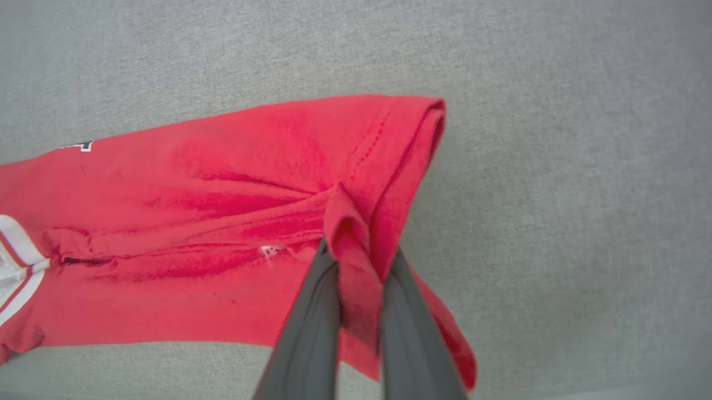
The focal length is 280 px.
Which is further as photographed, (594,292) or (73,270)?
(73,270)

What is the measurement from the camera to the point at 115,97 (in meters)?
0.207

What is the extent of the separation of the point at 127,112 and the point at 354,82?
176 millimetres

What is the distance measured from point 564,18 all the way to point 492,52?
48mm

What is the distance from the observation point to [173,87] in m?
0.197

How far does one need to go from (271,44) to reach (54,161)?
193 mm

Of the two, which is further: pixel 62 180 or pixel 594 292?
pixel 62 180

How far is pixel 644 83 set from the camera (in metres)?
0.147

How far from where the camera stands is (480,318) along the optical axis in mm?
160

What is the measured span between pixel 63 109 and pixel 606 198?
1.324 feet

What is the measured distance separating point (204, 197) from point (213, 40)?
0.389ft

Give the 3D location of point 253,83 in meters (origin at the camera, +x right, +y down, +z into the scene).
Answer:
(-0.070, -0.080, 0.185)

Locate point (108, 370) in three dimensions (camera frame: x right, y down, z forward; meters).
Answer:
(-0.199, 0.138, 0.208)

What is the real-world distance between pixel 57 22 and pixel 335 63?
0.976ft

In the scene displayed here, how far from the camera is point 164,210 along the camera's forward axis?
6.99 inches

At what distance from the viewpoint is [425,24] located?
171mm

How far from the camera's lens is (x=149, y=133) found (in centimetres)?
19.1

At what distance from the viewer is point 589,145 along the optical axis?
0.494ft

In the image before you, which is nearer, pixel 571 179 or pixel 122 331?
pixel 571 179

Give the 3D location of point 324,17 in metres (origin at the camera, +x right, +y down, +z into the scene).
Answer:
(-0.021, -0.124, 0.182)

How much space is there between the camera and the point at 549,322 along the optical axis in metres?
0.153
